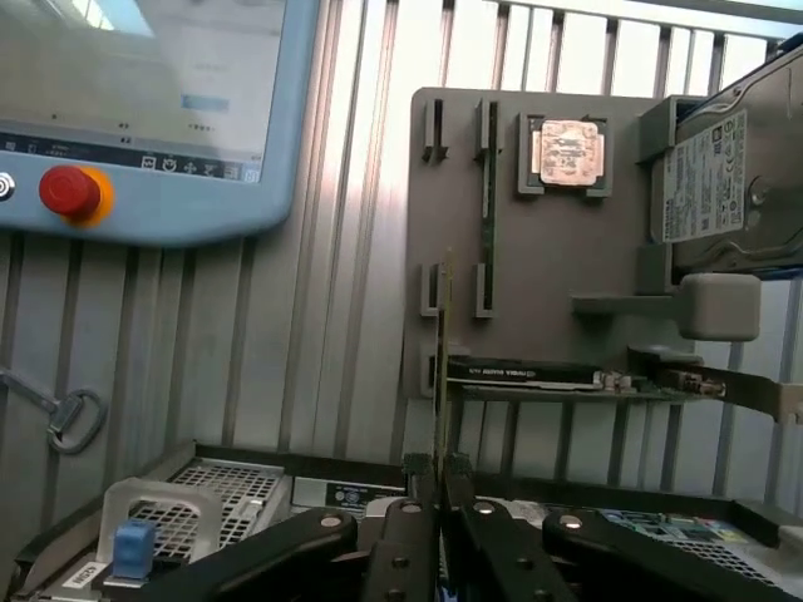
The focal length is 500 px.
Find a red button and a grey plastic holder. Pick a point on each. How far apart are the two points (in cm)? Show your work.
Red button: pixel (68, 191), depth ≈ 27.9 cm
Grey plastic holder: pixel (123, 494), depth ≈ 21.1 cm
Difference across the image ≈ 16.3 cm
Depth difference = 27.9 - 21.1 = 6.8 cm
Distance = sqrt(difference across the image^2 + depth difference^2) = sqrt(16.3^2 + 6.8^2) = 17.7 cm
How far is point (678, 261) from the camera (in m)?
0.308
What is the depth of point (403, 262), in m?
0.347
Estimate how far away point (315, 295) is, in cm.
34.5
